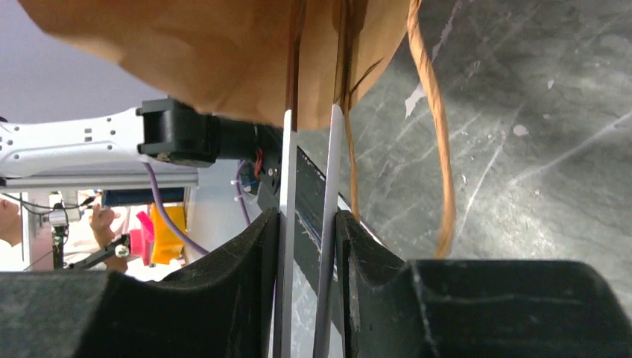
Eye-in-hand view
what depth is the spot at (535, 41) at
About 18.5 cm.
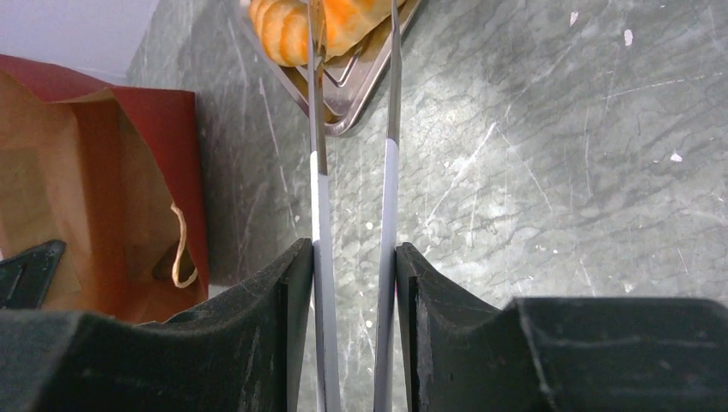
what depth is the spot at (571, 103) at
About 21.6 cm.
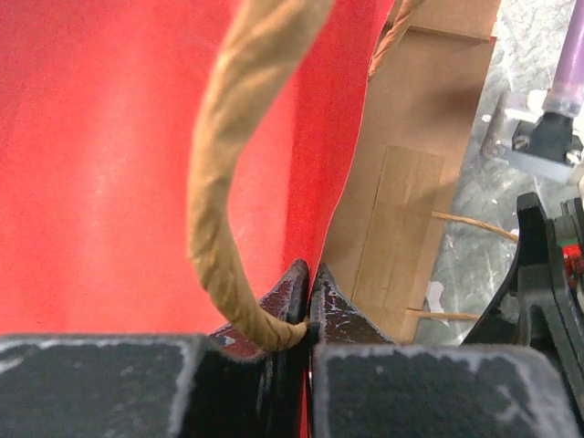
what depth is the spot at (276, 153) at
About 22.4 cm.
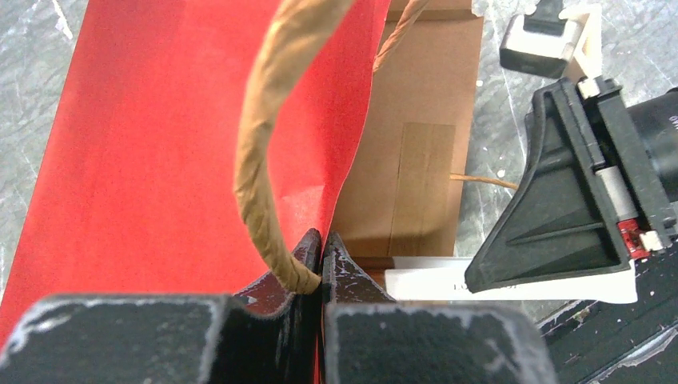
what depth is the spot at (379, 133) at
About 25.0 cm.
